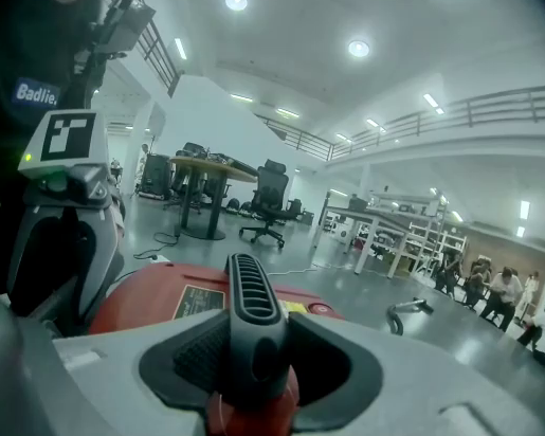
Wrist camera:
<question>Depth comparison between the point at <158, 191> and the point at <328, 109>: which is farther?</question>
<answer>The point at <328, 109> is farther.</answer>
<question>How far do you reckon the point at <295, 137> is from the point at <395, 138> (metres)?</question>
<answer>~3.65 m</answer>
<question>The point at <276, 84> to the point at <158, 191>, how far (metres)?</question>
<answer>Somewhere around 6.35 m.</answer>
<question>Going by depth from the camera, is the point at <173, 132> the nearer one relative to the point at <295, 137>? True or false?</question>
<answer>True.</answer>
